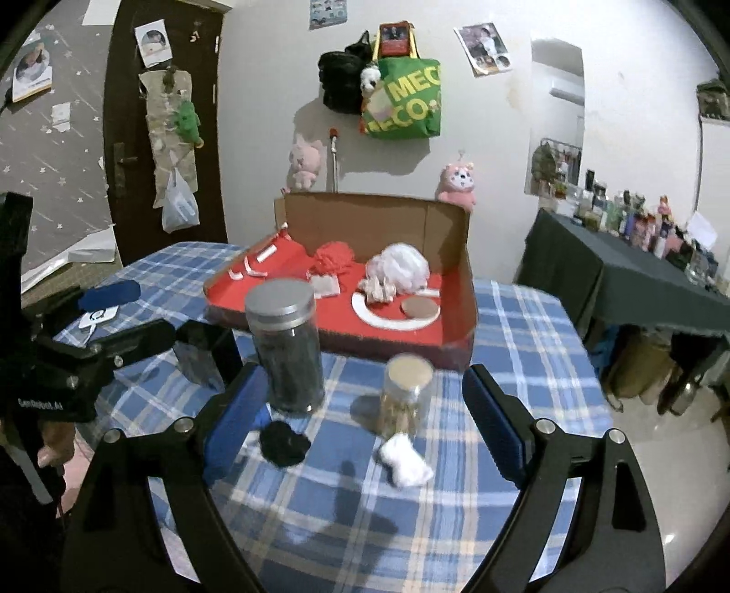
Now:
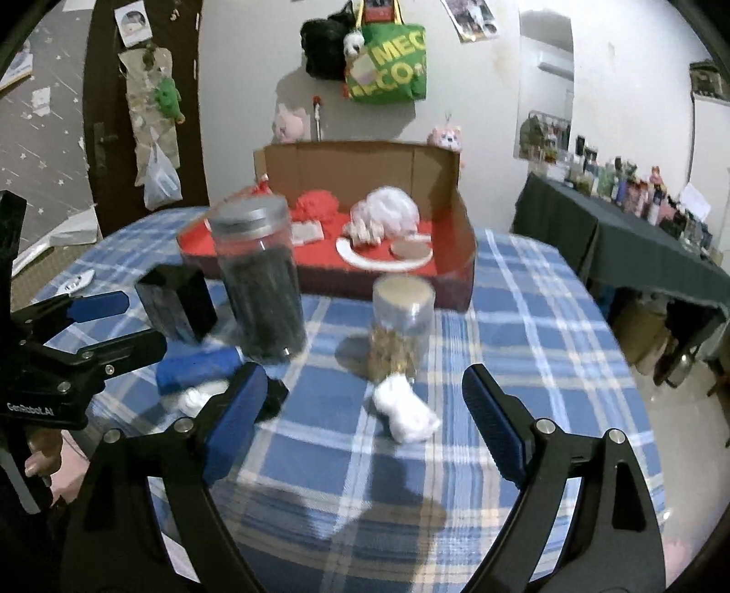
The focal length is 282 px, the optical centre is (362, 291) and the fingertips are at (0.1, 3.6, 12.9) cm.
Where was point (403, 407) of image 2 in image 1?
[404, 461]
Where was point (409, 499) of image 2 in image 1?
[405, 531]
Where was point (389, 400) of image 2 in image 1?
[393, 455]
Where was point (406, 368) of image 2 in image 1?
[408, 429]
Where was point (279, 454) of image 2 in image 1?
[303, 493]
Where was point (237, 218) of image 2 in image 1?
[271, 313]
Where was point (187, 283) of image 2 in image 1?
[220, 344]
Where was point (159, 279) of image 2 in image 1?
[194, 338]
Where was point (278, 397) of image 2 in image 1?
[302, 449]
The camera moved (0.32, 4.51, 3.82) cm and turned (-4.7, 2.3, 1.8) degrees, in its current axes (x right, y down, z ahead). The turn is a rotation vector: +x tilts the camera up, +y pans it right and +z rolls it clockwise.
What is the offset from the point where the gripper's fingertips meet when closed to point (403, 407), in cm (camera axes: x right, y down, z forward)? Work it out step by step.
Same point in image 1: (404, 461)
Lens distortion: too large to triangulate
Estimated depth ≈ 17.1 cm
Right of the camera ≈ 2.6 cm
Down from the camera ≈ 7.6 cm
Offset = (right, down, depth) - fingertips = (2.6, 7.6, 17.1) - (0.1, 3.6, 12.9) = (2.5, 4.0, 4.2) cm
Between the fingers? no
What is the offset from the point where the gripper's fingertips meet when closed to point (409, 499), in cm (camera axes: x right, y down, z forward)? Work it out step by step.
Same point in image 1: (405, 531)
Lens distortion: too large to triangulate
Estimated depth ≈ 13.2 cm
Right of the camera ≈ 2.8 cm
Down from the camera ≈ 12.4 cm
Offset = (right, down, depth) - fingertips = (2.8, 12.4, 13.2) - (0.1, 3.6, 12.9) = (2.7, 8.8, 0.3) cm
Between the fingers? no
